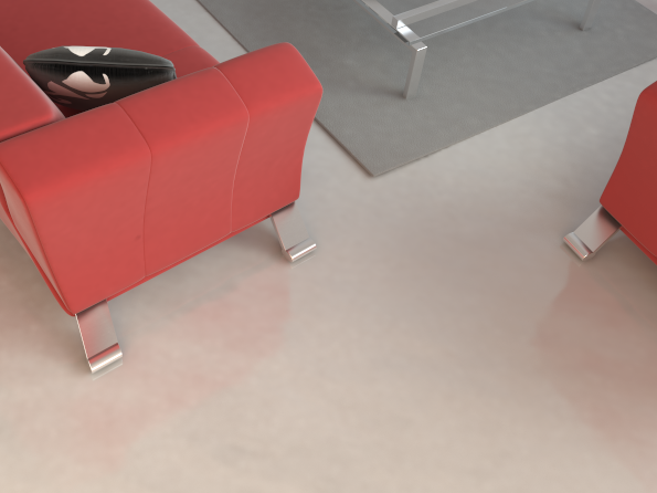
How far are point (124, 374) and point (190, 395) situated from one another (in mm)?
196

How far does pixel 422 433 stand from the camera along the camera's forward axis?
2709 millimetres

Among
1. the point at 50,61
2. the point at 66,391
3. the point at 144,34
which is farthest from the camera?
the point at 144,34

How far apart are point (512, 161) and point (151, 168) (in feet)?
5.06

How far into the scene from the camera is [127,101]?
94.8 inches

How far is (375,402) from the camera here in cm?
276

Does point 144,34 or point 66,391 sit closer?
point 66,391

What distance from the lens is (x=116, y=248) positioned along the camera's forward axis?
2.59 meters

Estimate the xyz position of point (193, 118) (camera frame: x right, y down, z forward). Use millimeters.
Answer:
(-340, -322, 2444)

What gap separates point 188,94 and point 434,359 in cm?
106

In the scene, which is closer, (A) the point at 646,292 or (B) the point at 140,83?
(B) the point at 140,83

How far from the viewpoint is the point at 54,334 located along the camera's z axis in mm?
2774

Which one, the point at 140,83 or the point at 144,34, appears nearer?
the point at 140,83

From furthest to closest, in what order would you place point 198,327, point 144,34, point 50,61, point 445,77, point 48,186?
point 445,77 → point 144,34 → point 198,327 → point 50,61 → point 48,186

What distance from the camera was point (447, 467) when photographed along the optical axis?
2.65 meters

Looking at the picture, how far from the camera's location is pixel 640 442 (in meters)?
2.78

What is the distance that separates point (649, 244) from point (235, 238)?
1281 mm

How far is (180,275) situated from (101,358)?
40 centimetres

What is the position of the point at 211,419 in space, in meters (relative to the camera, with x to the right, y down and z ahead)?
(-0.32, 0.47, 2.65)

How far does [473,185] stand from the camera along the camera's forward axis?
3.40 m

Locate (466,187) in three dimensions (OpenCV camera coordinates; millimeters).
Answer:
(472, -204, 3385)

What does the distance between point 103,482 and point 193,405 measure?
0.32 meters

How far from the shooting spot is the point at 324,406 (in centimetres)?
273
